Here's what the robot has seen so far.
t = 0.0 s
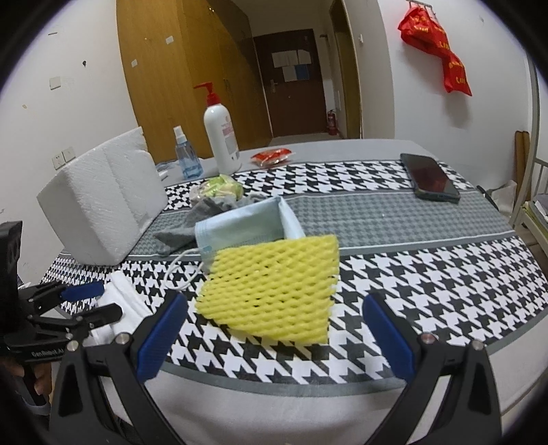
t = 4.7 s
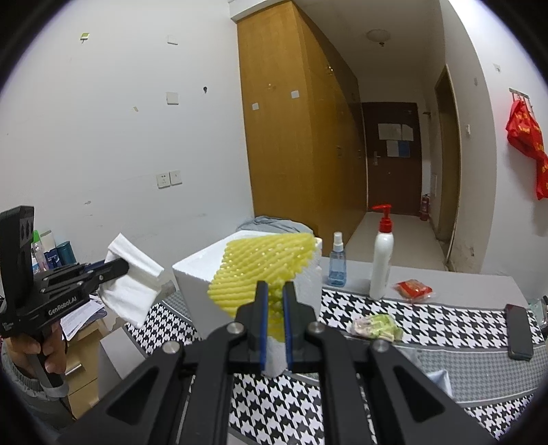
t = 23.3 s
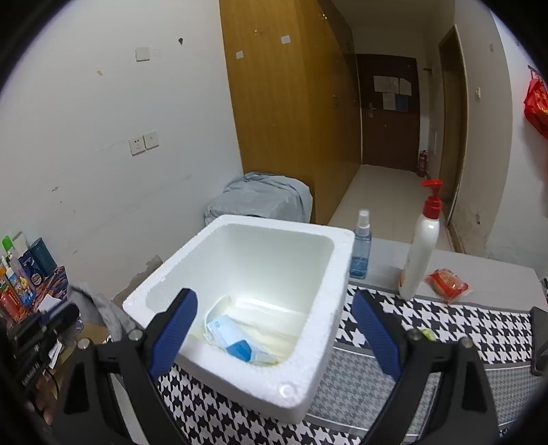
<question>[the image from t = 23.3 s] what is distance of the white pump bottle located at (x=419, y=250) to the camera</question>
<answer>approx. 9.7 inches</answer>
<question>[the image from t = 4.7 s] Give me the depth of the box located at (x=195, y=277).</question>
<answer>approx. 10.1 inches</answer>
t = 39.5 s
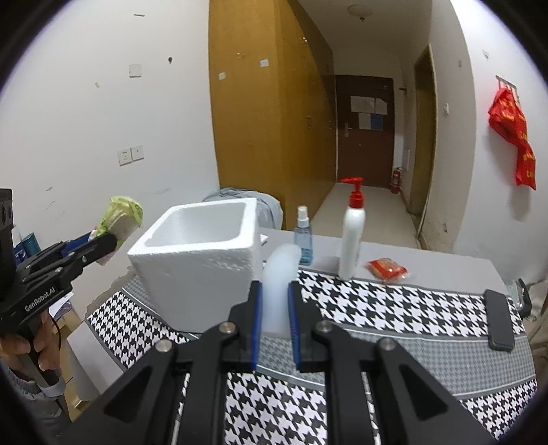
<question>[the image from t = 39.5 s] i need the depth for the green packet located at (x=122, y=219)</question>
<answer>approx. 5.9 inches</answer>
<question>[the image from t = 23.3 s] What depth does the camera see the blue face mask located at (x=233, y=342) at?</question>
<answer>approx. 8.7 inches</answer>
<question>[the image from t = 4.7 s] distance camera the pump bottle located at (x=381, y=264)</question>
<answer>approx. 14.6 inches</answer>
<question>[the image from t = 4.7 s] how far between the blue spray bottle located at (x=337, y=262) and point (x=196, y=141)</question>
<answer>approx. 48.3 inches</answer>
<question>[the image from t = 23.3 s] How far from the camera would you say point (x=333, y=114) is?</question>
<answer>approx. 62.6 inches</answer>
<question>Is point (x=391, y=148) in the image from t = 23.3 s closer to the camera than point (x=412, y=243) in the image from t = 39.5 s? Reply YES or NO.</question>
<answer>NO</answer>
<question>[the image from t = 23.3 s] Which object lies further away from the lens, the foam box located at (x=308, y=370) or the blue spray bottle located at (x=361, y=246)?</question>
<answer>the blue spray bottle</answer>
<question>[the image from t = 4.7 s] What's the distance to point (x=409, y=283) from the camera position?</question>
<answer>approx. 15.5 inches</answer>
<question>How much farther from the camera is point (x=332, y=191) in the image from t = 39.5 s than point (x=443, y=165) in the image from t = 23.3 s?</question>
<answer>56.1 inches</answer>
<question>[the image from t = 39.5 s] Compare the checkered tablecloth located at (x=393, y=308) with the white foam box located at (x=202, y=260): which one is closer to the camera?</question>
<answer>the white foam box</answer>
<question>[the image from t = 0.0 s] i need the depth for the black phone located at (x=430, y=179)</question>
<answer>approx. 9.9 inches</answer>
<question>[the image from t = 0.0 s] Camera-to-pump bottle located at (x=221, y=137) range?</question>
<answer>approx. 14.2 inches</answer>
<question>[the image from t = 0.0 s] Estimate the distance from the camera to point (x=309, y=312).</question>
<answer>approx. 4.6 inches</answer>
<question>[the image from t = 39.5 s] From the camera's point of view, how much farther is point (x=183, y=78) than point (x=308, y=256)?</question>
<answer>approx. 24.2 inches</answer>
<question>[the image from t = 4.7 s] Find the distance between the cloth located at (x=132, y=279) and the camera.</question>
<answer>approx. 7.1 inches</answer>
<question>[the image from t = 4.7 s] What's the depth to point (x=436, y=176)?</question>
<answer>approx. 90.8 inches</answer>
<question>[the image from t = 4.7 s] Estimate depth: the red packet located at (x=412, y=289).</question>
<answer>approx. 14.7 inches</answer>
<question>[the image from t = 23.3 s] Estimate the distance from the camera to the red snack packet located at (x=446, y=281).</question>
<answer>approx. 10.9 inches</answer>
